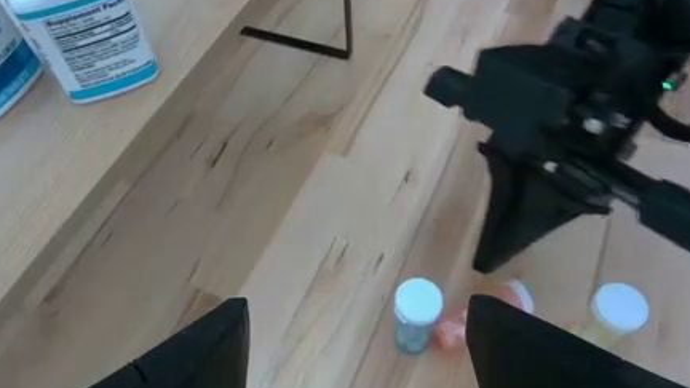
At what distance from the camera does the spot at column 166, row 0 appear in centimeters? Answer in JSON. -> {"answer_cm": 31.3}
Depth of the spot at column 88, row 158 from the viewer in centimeters? Answer in JSON. -> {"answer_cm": 24.4}
Is the spot at column 296, row 186 nearer the camera than the spot at column 422, row 307, or is it the reverse? Answer in JSON. -> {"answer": "spot at column 422, row 307"}
Compare the depth of the spot at column 428, row 147 and the spot at column 575, row 23. Which is farther? Answer in JSON. -> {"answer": "spot at column 428, row 147"}
how far away is the spot at column 2, row 176 from the camera in this shot
[centimeters] Answer in JSON. -> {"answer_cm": 23.9}
What's the as-the-crow-flies distance from the spot at column 166, row 0 to the spot at column 88, row 158 in centimeters? Answer in JSON. -> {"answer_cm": 12.2}
